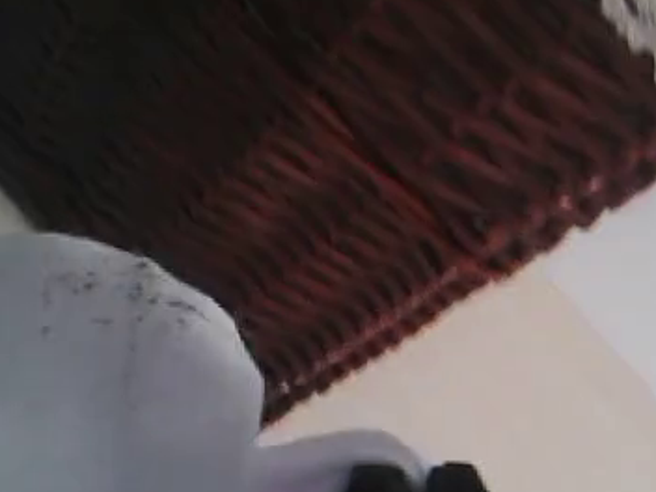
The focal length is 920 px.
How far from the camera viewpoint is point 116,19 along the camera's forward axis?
0.36 meters

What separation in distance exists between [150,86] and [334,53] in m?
0.10

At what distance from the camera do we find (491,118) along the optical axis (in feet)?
0.95

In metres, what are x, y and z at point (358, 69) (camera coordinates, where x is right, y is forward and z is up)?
(0.010, 0.307, 0.058)

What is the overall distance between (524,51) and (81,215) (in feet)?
0.83

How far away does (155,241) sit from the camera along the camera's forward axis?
42.3 cm

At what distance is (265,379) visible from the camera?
0.44m

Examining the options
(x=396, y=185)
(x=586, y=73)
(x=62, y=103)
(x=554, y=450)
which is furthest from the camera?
(x=554, y=450)

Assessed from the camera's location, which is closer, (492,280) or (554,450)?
(492,280)

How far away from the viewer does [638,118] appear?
0.850 feet

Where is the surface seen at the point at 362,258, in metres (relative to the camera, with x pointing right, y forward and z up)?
(0.013, 0.356, -0.005)

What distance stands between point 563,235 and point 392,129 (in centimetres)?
6.9

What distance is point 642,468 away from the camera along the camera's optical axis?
64.1 centimetres

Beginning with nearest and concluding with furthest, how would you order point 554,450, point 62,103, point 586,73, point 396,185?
point 586,73 < point 396,185 < point 62,103 < point 554,450

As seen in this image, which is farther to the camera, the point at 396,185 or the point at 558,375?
the point at 558,375

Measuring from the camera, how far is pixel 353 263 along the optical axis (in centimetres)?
36.1

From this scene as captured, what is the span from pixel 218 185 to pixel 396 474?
0.28 m

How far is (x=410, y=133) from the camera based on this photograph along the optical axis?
1.016ft

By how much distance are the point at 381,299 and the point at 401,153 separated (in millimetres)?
72

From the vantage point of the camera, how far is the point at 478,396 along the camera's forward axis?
586mm

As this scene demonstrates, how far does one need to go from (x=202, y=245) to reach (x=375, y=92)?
0.425ft

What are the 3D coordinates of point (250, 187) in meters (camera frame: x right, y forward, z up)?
(-0.030, 0.366, 0.023)

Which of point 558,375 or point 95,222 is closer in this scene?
point 95,222
